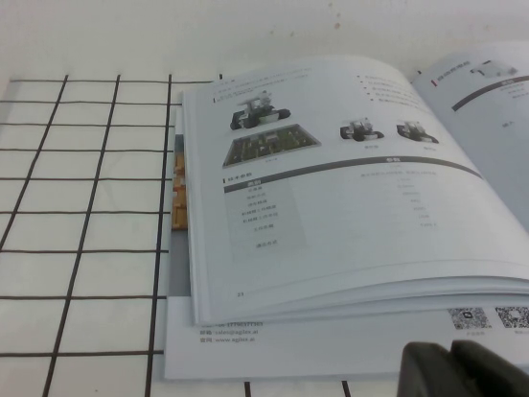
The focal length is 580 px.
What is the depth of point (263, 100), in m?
0.503
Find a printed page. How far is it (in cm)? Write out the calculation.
Position in the image: (330, 184)
Opposite edges: (188, 199), (472, 165)
Apparent span = sqrt((472 - 188)^2 + (199 - 165)^2) = 286 px
Actual span ≈ 21.0 cm
Depth = focal length * actual span / apparent span = 580 * 21.0 / 286 = 42.6 cm
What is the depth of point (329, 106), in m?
0.470
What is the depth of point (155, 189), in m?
0.439
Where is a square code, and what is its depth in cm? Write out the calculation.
Position in the image: (466, 318)
Opposite edges: (452, 319), (487, 317)
Apparent span = sqrt((487 - 452)^2 + (319 - 317)^2) = 35 px
Actual span ≈ 2.0 cm
Depth = focal length * actual span / apparent span = 580 * 2.0 / 35 = 33.1 cm
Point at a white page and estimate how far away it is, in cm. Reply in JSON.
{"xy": [355, 347], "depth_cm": 32.1}
